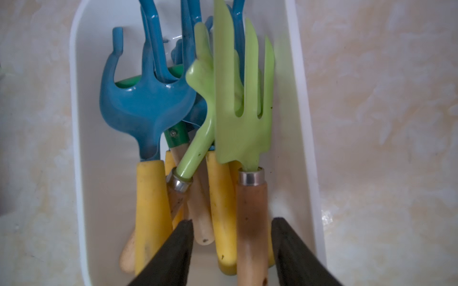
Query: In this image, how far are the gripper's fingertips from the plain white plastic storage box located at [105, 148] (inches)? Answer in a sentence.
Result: From the end effector fingertips to the plain white plastic storage box it is 4.8 inches.
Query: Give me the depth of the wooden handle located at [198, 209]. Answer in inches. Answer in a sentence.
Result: The wooden handle located at [198, 209] sits 5.4 inches from the camera.
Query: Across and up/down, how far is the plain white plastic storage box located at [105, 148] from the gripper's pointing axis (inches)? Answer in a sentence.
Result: To line the gripper up with the plain white plastic storage box located at [105, 148] in its own frame, it should move 4.2 inches to the left and 0.9 inches up.
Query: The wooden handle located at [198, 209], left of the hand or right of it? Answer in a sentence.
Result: To line up with the wooden handle located at [198, 209], the gripper must shift left.
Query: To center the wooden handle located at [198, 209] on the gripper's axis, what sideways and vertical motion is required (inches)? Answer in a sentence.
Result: To center the wooden handle located at [198, 209] on the tool axis, the gripper moves 1.1 inches to the left and 0.9 inches down.
